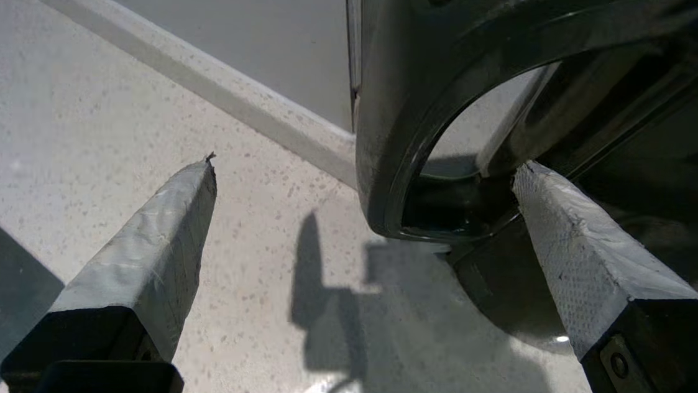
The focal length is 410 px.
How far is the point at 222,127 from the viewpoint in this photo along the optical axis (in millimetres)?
303

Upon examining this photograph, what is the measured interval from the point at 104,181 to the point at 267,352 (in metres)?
0.173

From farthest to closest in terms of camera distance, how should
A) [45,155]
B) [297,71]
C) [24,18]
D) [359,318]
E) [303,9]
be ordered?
[24,18], [45,155], [359,318], [297,71], [303,9]

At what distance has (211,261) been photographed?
0.267 meters

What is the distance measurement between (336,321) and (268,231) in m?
0.075

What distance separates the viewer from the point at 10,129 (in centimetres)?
30.5

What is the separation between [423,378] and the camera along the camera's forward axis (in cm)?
24.0

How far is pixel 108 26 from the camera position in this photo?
0.306m

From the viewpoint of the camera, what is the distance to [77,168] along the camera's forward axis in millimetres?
293

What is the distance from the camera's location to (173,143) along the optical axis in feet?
0.979

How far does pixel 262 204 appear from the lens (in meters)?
0.280

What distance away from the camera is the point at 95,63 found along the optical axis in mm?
326

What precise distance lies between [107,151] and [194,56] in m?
0.102

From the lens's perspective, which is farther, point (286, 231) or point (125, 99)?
point (125, 99)

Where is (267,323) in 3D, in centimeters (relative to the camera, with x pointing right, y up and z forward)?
(-5.1, -8.0, 25.2)

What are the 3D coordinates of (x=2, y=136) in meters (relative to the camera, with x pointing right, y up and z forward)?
(-0.273, 0.047, 0.303)

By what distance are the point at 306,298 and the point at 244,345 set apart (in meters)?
0.047

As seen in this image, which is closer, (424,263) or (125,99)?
(424,263)

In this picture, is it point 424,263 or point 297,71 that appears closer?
point 297,71

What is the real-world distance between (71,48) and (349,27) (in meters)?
0.297

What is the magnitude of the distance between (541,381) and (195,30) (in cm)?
30.1

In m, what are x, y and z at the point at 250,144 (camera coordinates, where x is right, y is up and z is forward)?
(-0.073, 0.038, 0.297)

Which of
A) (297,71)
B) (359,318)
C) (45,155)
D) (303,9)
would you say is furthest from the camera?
(45,155)
